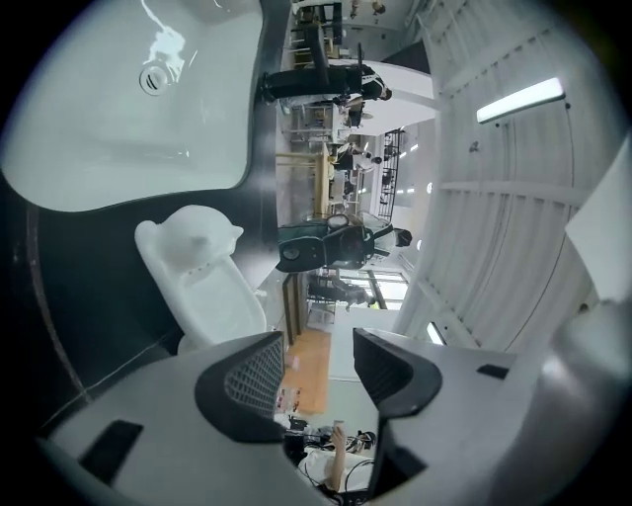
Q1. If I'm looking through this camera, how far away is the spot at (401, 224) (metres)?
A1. 7.346

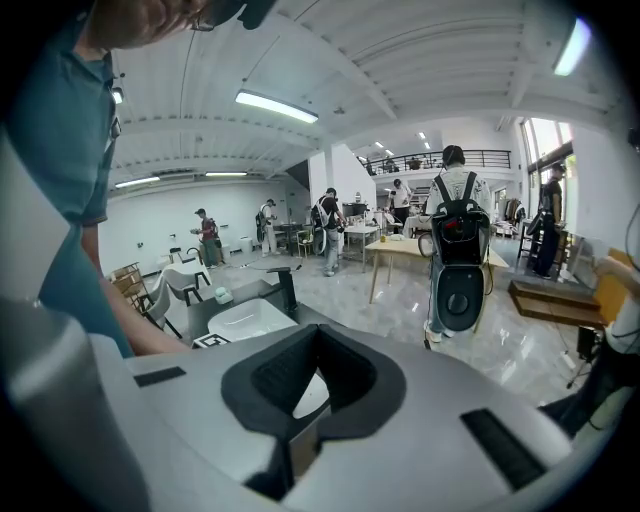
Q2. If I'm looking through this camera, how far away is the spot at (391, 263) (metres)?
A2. 2.104

